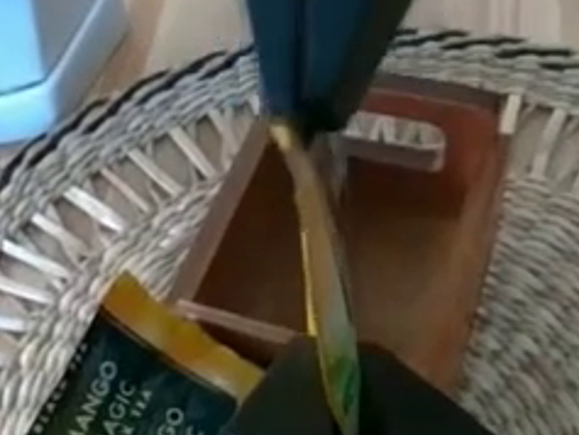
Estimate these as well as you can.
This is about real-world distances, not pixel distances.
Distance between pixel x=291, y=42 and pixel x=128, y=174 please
roughly 0.226 meters
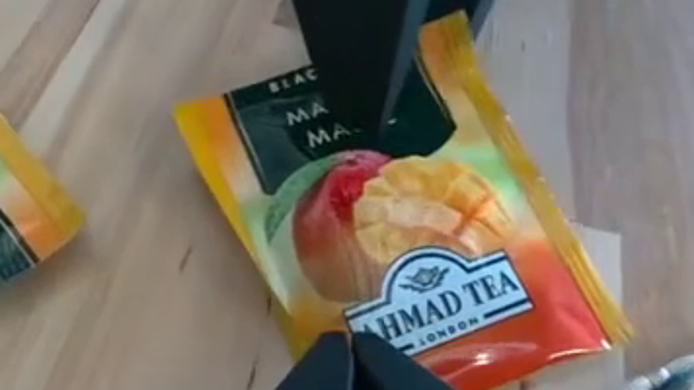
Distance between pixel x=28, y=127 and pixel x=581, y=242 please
roughly 0.101 meters
